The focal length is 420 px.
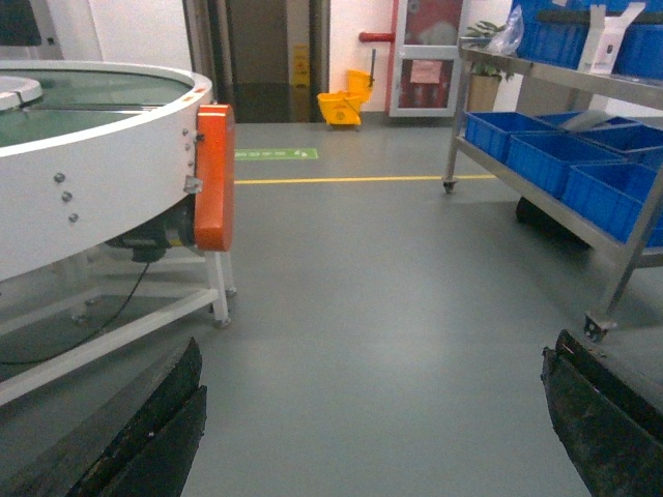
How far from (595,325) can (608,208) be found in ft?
1.425

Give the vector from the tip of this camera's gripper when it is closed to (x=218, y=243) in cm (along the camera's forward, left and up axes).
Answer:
(113.8, 37.1, 6.8)

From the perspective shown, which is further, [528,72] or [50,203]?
[528,72]

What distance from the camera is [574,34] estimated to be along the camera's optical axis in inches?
69.86

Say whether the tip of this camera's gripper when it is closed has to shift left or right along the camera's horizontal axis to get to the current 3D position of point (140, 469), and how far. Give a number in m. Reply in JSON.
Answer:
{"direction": "left", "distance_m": 0.045}

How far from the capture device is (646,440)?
0.070 metres

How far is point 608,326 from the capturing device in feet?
5.002

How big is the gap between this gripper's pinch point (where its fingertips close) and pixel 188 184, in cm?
119.4

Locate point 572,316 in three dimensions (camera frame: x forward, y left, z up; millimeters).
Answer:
(1702, -946, -235)

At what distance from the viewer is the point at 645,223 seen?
51.82 inches

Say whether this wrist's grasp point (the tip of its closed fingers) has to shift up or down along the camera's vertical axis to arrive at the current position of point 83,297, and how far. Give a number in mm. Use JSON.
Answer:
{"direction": "down", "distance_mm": 120}

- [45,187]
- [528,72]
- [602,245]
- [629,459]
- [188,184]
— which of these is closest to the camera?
[629,459]

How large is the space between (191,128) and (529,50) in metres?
1.779

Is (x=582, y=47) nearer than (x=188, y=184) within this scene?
No

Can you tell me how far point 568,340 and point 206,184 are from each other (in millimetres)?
1221

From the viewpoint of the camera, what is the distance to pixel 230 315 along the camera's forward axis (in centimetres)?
168.1

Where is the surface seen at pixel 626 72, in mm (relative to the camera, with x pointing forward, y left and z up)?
(1663, -1141, 747)

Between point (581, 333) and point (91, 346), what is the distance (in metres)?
1.706

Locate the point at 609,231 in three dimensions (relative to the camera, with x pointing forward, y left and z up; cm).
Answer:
(152.1, -98.3, 10.2)

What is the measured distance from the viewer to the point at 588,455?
86 millimetres

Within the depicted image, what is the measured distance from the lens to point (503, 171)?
2131mm

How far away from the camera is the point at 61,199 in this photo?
856mm

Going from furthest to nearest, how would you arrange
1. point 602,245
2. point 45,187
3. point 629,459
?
point 602,245 > point 45,187 > point 629,459

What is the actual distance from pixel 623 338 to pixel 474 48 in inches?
68.14

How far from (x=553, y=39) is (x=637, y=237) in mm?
1090

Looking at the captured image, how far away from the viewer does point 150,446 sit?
0.077 metres

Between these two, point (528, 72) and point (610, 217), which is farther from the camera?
point (528, 72)
